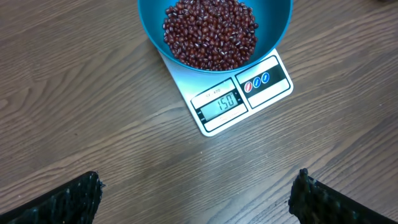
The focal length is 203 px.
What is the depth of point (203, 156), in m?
0.301
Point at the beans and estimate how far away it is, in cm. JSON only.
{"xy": [210, 32], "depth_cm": 25.2}
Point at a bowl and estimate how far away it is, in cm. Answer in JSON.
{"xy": [277, 25], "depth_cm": 23.5}
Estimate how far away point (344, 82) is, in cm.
31.4
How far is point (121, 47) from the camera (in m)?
0.316
